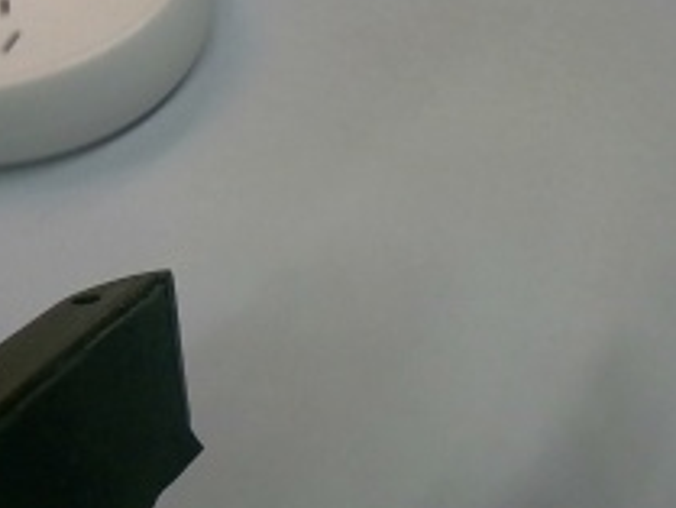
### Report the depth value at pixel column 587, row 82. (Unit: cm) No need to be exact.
It's about 22 cm away.

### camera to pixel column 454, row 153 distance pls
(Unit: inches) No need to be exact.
The depth is 8 in.

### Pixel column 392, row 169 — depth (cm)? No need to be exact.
It's about 20 cm away.

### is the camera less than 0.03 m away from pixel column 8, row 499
No

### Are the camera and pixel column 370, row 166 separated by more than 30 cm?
No

